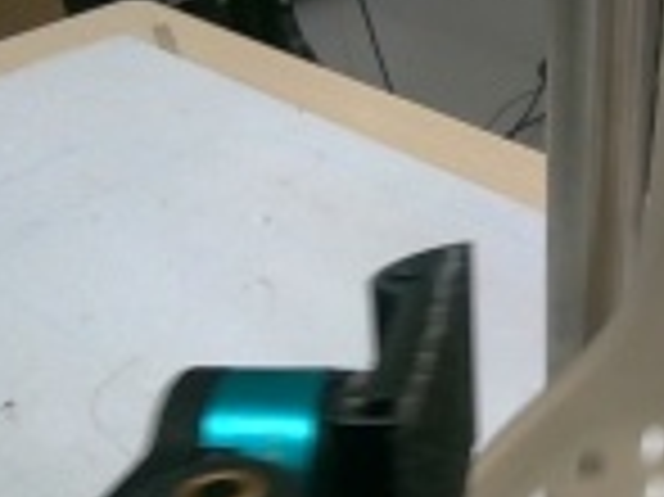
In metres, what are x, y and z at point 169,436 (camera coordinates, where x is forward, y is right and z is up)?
(0.086, -0.013, -0.016)

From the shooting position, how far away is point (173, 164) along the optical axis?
1.906ft

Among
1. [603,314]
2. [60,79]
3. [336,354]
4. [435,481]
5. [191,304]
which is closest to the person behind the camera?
[435,481]

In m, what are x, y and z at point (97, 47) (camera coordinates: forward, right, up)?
(0.735, -0.156, 0.138)

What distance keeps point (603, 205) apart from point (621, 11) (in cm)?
3.5

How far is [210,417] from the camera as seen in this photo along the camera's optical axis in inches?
3.43

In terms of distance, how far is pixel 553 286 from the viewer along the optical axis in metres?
0.181

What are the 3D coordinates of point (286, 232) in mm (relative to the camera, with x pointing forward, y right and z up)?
(509, -20, 8)

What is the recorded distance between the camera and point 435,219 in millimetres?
502

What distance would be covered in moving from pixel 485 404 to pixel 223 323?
13.0cm

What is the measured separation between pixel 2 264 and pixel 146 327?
3.86 inches

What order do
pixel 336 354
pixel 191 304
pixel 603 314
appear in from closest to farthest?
pixel 603 314
pixel 336 354
pixel 191 304

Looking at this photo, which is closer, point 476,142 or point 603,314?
point 603,314

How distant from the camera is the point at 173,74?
27.01 inches

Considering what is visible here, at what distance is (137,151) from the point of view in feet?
1.966

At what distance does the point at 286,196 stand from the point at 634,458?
0.427 meters

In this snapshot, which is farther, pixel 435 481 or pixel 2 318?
pixel 2 318

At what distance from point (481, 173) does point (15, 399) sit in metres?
0.253

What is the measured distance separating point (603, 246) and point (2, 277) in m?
0.392

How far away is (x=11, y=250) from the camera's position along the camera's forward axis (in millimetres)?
526

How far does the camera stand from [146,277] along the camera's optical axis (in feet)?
1.614

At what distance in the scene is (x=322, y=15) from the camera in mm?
2490

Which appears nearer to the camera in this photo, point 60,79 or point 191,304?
point 191,304
